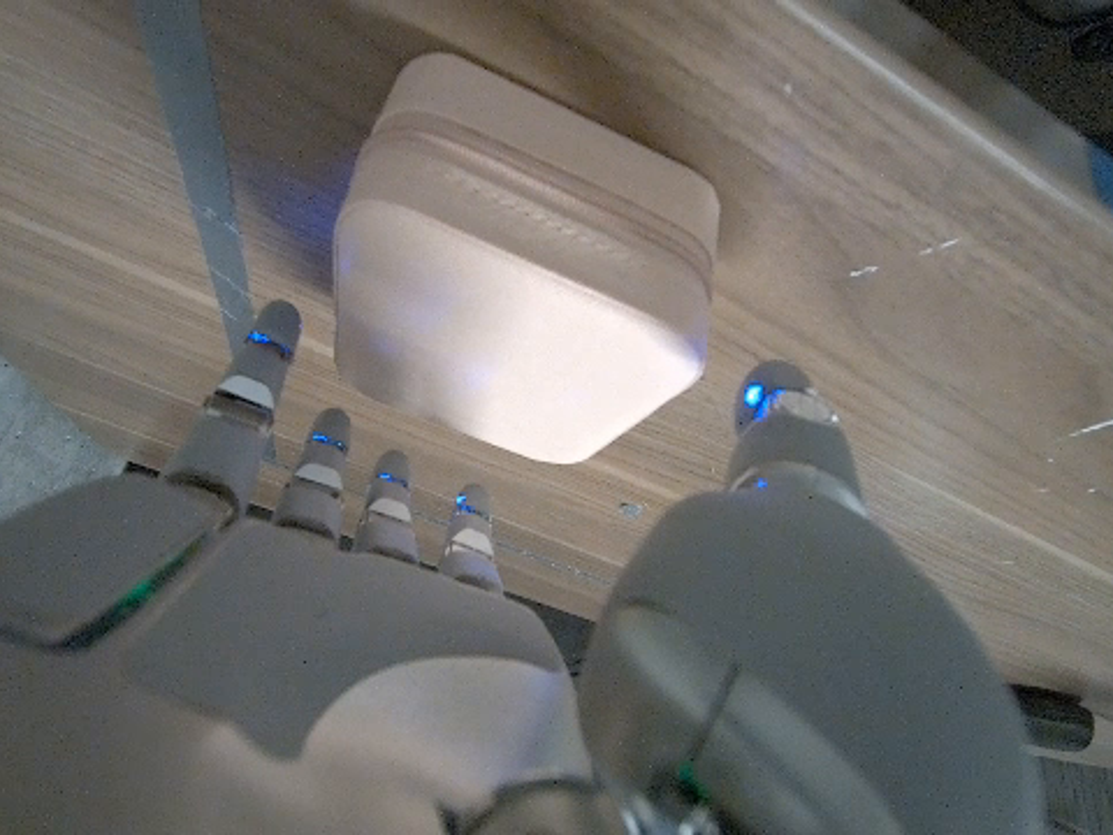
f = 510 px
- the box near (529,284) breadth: 8.9cm
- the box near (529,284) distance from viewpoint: 11.6cm
